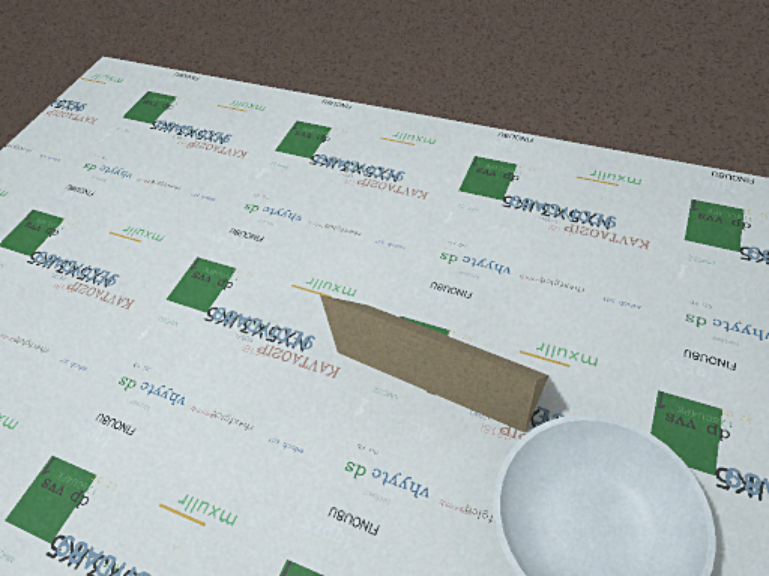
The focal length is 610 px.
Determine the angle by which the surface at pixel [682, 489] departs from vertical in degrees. 25 degrees
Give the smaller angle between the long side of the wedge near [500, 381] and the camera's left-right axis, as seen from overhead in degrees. 28 degrees
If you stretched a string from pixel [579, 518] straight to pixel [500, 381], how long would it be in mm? 76 mm
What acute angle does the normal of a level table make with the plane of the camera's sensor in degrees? 53 degrees
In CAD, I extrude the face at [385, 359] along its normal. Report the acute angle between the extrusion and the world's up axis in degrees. 90 degrees
